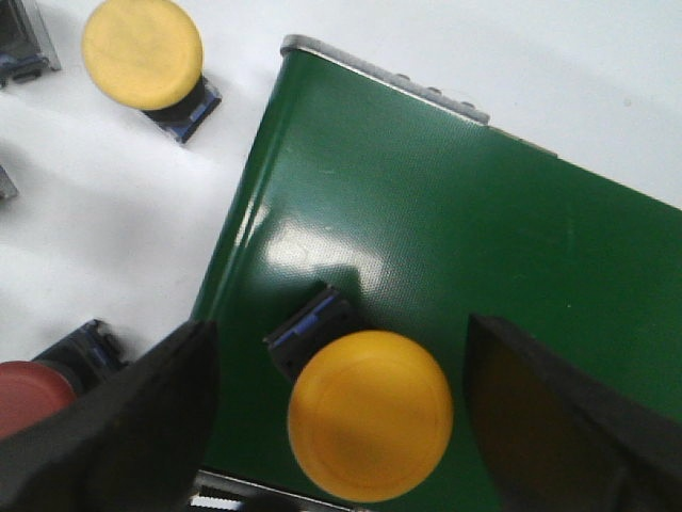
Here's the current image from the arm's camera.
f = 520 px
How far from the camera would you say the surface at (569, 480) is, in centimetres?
Looks like 7.8 centimetres.
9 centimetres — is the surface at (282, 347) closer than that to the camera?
No
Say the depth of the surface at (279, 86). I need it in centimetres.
It's 19.2 centimetres away.
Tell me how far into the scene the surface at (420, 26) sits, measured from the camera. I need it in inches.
Maybe 10.6 inches.
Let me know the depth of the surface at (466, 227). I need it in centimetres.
It's roughly 19.9 centimetres from the lens.
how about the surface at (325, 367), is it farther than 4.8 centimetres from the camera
Yes
